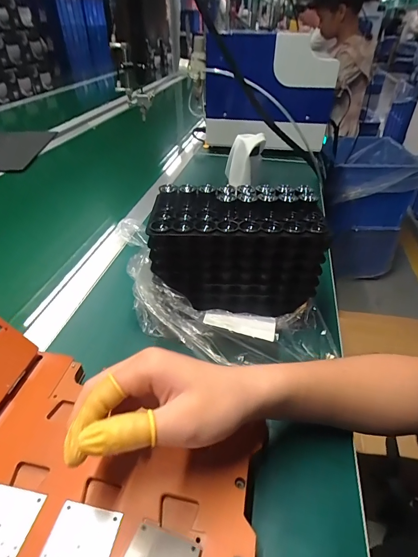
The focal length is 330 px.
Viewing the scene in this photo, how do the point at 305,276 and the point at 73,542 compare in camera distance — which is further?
the point at 305,276

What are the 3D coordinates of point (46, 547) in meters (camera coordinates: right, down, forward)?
(-0.109, 0.181, 0.219)

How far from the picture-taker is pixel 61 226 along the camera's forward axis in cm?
116.1

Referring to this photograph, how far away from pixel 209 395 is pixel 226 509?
9.7 cm

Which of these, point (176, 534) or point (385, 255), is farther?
point (385, 255)

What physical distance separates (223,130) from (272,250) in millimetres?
689

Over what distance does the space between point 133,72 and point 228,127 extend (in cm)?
29.3

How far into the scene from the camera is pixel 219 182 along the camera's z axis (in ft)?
3.31

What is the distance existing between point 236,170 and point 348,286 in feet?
3.75

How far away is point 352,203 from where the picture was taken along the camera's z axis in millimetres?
1347

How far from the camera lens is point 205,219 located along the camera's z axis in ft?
1.18

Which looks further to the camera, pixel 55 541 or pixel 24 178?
pixel 24 178

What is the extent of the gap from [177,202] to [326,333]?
0.23 metres

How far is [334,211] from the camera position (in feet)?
4.52

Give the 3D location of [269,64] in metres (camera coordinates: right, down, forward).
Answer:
(0.152, -0.537, 0.822)

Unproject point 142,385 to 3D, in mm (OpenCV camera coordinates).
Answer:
(-43, 69, 211)

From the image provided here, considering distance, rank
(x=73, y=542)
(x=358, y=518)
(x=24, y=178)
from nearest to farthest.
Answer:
(x=73, y=542) < (x=358, y=518) < (x=24, y=178)

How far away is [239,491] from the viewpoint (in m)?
0.25

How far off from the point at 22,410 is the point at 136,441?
170mm

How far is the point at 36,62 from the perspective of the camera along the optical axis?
1611mm

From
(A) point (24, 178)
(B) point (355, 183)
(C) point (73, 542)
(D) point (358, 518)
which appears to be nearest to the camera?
(C) point (73, 542)

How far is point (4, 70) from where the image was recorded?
1.43 meters

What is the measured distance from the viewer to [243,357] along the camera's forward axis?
374 millimetres
